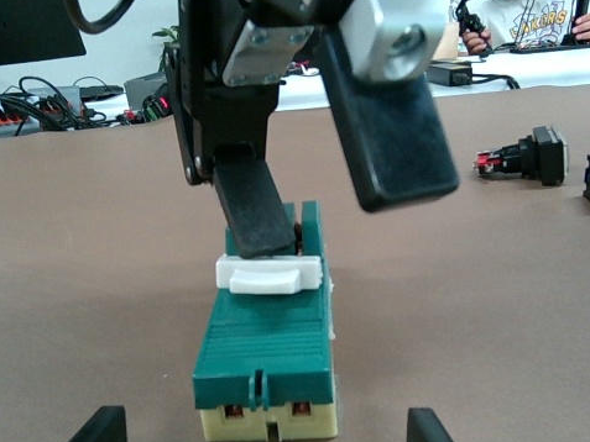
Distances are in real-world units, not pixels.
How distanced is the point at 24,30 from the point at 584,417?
109.5 centimetres

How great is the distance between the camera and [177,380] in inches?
7.32

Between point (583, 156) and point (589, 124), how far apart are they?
0.128 m

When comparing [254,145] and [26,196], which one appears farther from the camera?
[26,196]

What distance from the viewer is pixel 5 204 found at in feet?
1.396

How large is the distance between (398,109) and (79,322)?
7.37 inches

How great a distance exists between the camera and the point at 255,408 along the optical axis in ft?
0.467

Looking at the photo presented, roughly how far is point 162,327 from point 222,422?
0.084 metres

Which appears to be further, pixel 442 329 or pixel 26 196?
pixel 26 196

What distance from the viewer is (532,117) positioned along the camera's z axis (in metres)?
0.559

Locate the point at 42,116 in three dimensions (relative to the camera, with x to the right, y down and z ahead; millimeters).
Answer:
(-396, -163, 763)

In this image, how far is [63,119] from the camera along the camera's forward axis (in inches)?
31.39

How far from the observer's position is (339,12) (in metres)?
0.122

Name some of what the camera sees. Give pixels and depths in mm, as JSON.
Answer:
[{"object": "load switch", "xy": [266, 345], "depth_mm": 154}]

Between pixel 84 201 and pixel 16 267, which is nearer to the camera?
pixel 16 267

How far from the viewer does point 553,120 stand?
54.4 centimetres

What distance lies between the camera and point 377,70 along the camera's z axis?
0.396ft

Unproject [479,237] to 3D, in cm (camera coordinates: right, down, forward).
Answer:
(10.9, 1.0, 28.2)
